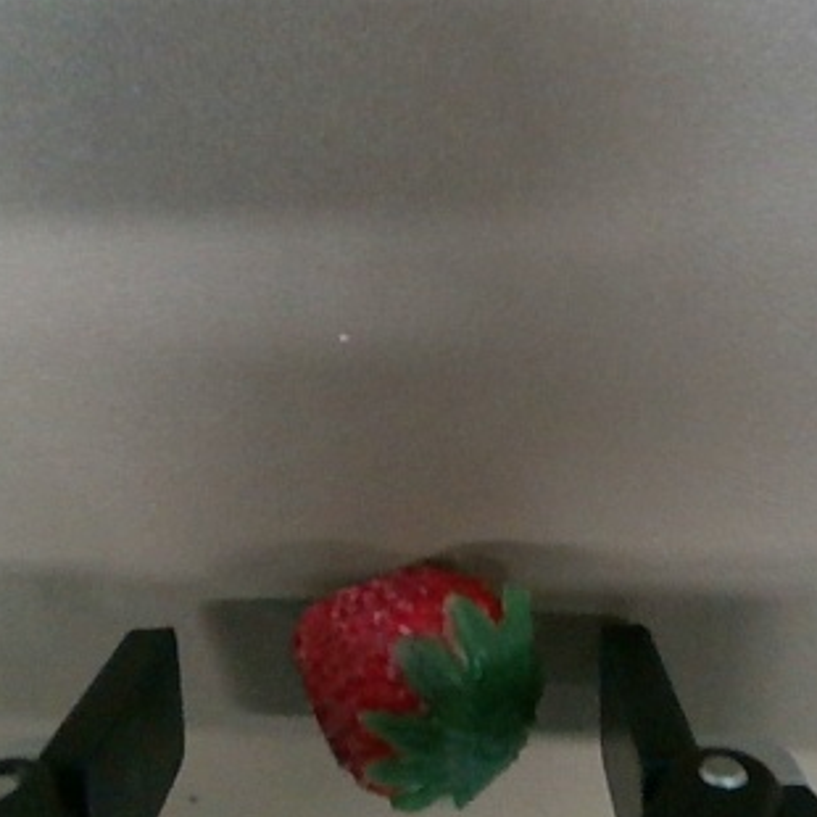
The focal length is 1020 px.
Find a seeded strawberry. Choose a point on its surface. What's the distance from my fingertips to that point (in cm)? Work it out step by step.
Where the fingertips would meet: at (390, 670), depth: about 16.4 cm
Seeded strawberry: at (412, 689), depth: about 13.4 cm
Forward = object depth - fingertip depth = 13.4 - 16.4 = -3.0 cm
Right of the fingertips: about 0.5 cm
Down from the fingertips: about -0.8 cm
Straight-line distance = sqrt(forward^2 + right^2 + down^2) = sqrt((-3.0)^2 + 0.5^2 + (-0.8)^2) = 3.1 cm
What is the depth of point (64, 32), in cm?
12.9
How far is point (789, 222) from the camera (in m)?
0.128
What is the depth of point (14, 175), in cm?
13.6
